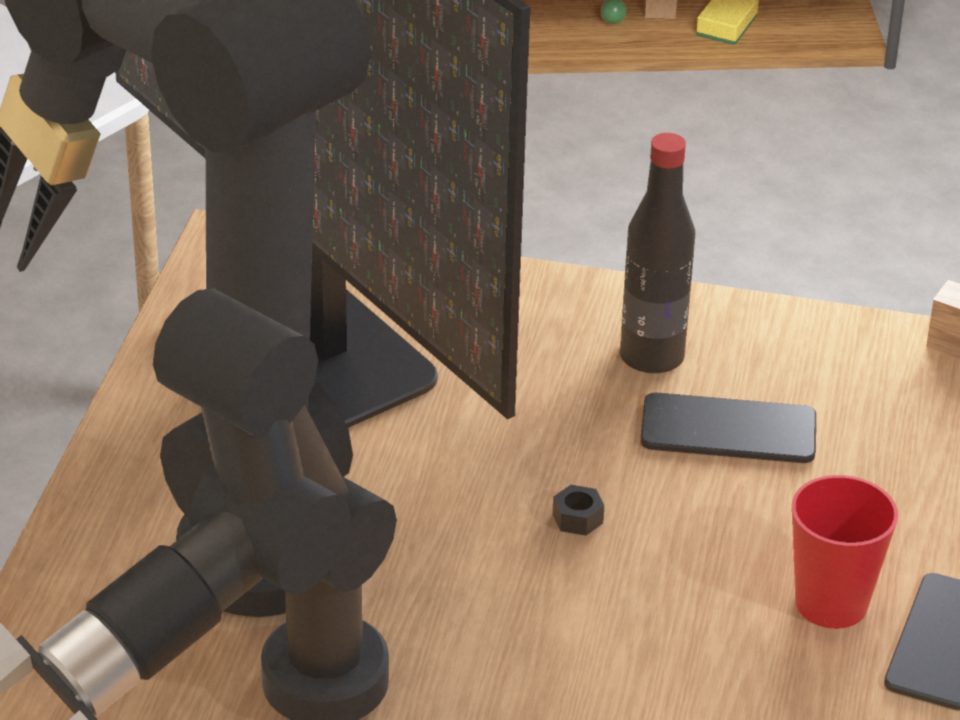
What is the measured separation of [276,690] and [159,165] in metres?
1.832

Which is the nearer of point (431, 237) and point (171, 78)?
point (171, 78)

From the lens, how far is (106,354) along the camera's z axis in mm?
3417

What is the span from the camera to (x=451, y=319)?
2.140 metres

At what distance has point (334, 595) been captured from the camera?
198.1 cm

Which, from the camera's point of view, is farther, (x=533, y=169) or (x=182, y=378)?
(x=533, y=169)

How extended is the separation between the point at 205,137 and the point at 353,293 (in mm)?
635

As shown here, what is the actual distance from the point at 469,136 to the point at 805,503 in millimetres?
410

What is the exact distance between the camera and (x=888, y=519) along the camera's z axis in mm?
2111

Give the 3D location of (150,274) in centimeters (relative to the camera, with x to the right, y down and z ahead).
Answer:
(-40.1, -10.4, 321.3)

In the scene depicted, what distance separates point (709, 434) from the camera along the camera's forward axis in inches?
91.15

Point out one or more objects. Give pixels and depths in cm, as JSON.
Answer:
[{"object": "cup", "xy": [839, 547], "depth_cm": 206.8}, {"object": "phone", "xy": [729, 427], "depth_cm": 232.3}]

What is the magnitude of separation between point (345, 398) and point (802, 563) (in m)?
0.461

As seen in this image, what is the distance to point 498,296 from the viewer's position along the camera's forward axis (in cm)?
206.4

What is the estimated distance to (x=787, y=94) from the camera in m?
3.942

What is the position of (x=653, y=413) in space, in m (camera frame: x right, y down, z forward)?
(0.153, 0.047, 2.336)

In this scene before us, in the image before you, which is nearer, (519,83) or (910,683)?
(519,83)

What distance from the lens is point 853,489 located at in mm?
2132
